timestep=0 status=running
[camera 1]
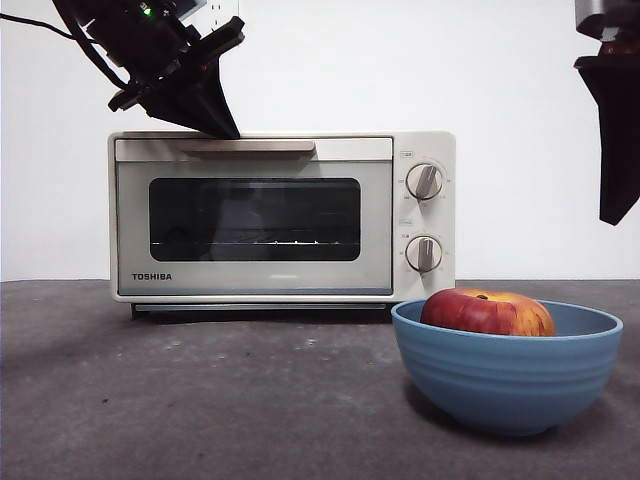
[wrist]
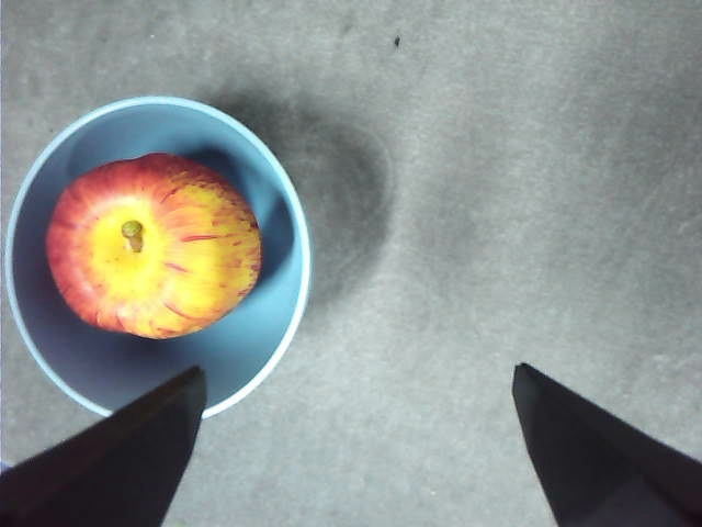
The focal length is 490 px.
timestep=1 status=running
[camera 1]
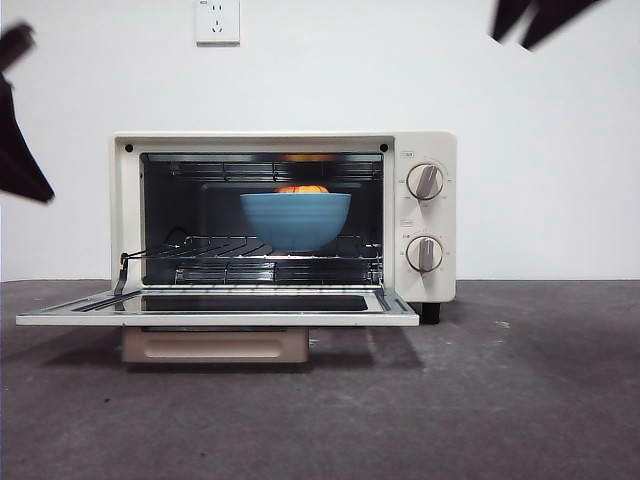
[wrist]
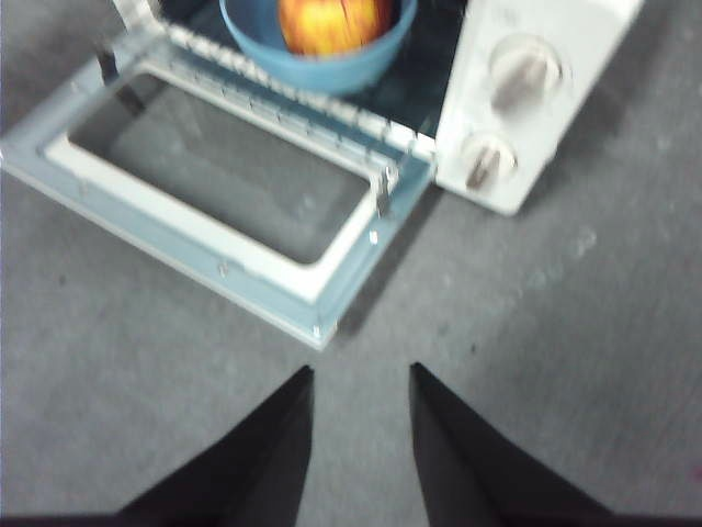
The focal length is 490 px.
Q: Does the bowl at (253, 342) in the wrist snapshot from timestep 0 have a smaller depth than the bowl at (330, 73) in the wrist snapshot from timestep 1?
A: yes
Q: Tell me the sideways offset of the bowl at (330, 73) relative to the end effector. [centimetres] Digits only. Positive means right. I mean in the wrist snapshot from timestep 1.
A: -1.8
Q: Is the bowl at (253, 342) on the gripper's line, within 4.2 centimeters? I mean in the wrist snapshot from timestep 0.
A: no
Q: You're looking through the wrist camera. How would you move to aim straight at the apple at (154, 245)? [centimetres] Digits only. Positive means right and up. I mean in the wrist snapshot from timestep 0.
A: -7.3, +1.4
